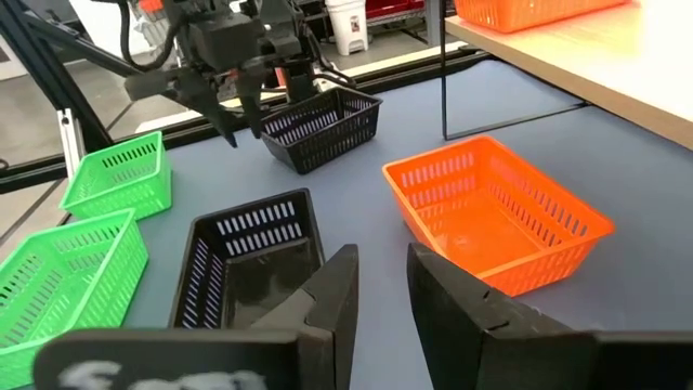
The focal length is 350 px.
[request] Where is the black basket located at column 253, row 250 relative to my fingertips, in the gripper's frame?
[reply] left by 9.9 centimeters; down by 10.6 centimeters; forward by 19.3 centimeters
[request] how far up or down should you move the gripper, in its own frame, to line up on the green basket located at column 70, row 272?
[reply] down by 13.7 centimeters
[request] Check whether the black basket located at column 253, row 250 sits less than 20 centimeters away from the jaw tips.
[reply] no
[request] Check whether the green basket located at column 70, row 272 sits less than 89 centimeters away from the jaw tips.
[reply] yes
